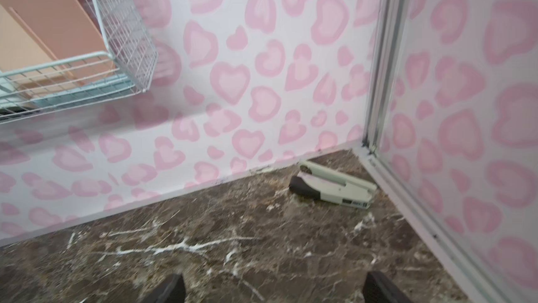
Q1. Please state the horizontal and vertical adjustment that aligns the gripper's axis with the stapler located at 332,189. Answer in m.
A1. In the gripper's frame, pointing the fingers straight at the stapler located at 332,189 calls for a shift of 0.111 m to the right and 0.116 m down.

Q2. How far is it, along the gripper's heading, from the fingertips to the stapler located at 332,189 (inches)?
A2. Around 10.3 in to go.

